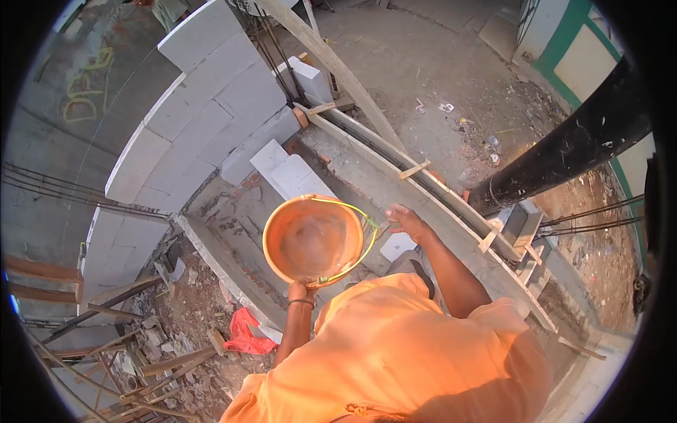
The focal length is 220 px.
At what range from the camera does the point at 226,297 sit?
44.07 inches

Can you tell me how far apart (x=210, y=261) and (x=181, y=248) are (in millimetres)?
400

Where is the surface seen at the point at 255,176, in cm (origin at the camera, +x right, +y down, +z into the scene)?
(-51.1, -21.1, 140.0)

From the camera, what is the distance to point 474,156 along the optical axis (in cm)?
123.0

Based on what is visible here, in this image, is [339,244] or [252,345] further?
[252,345]

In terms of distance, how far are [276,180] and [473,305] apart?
1133mm

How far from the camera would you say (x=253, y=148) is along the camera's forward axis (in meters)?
1.23

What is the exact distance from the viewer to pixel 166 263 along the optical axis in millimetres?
1312

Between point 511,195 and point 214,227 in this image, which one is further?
point 214,227

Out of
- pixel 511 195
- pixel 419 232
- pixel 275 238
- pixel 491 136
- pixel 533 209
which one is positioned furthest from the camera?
pixel 491 136

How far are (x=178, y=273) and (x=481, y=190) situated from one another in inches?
80.83

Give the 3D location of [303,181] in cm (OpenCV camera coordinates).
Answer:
(-15.6, -14.7, 121.4)

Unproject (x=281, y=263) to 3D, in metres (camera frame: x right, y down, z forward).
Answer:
(-0.144, 0.167, 0.612)

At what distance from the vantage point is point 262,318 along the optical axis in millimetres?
1004

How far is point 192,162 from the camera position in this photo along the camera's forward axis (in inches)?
39.57

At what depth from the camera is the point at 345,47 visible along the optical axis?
5.378ft

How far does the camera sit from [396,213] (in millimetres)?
548

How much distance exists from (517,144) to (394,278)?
1593 millimetres

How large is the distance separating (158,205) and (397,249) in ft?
4.91

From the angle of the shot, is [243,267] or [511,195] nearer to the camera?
[511,195]

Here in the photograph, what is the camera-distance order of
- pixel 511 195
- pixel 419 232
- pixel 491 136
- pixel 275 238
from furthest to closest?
pixel 491 136 → pixel 511 195 → pixel 275 238 → pixel 419 232

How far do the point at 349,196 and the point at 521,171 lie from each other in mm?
1076

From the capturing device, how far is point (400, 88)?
1.47m
